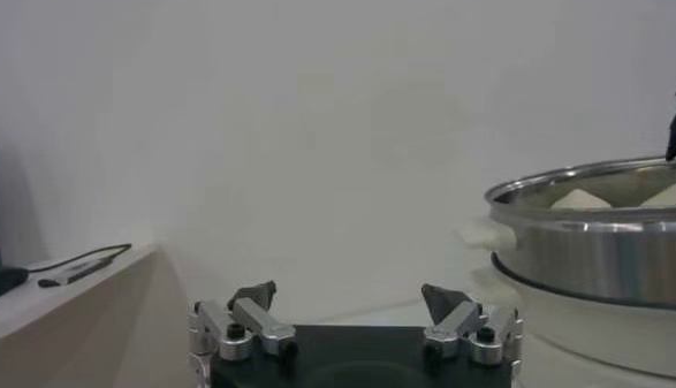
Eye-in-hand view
What is the distance between the camera and the point at (x=314, y=161)? Report lengths in millimetres. No need to be exact.
Answer: 658
What's the length of the vector from the point at (x=305, y=260) to the point at (x=314, y=161)? Report lengths in millimetres. No need to be exact.
Answer: 178
Farther one, the point at (x=571, y=332) or the point at (x=17, y=164)?
Answer: point at (x=17, y=164)
